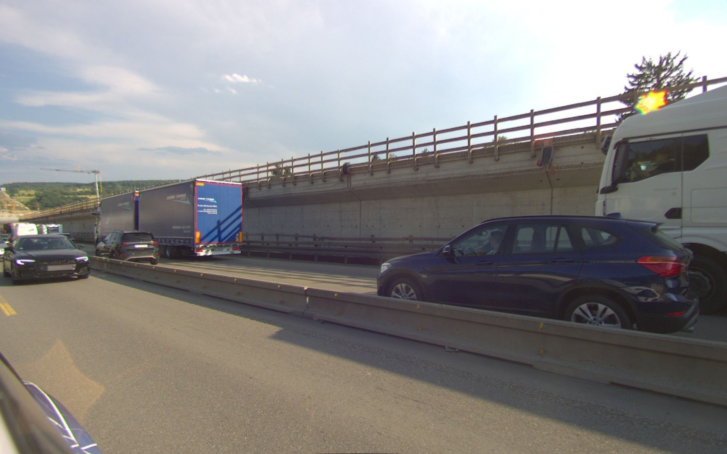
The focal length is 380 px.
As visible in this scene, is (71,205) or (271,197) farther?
(71,205)

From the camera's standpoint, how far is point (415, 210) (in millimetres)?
18834

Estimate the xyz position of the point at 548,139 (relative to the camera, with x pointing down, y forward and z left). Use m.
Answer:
(-3.09, 13.83, -6.97)

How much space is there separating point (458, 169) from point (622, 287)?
40.9ft

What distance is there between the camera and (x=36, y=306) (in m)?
7.75

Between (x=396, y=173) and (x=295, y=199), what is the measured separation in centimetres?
809

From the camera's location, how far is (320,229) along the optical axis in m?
23.6

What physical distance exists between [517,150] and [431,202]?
191 inches

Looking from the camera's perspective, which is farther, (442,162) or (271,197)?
(271,197)

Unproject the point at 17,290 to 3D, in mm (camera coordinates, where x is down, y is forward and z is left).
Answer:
(1685, 10142, 9136)

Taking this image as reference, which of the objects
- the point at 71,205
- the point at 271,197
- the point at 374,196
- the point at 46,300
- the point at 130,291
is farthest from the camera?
the point at 71,205

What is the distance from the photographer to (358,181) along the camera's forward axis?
20.0m

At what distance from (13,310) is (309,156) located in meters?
16.3

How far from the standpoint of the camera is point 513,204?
15710mm

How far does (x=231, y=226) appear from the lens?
19264mm

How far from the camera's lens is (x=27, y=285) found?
436 inches

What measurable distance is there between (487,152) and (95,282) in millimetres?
14650

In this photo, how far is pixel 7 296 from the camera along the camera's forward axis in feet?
30.0

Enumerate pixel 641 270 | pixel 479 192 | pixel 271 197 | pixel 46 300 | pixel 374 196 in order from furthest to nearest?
pixel 271 197 → pixel 374 196 → pixel 479 192 → pixel 46 300 → pixel 641 270

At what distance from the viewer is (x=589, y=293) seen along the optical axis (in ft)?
14.4

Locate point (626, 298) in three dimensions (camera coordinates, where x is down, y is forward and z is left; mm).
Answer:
(777, 4159, -2951)

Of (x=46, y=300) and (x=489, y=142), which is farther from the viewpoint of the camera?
(x=489, y=142)

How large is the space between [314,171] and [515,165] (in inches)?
451
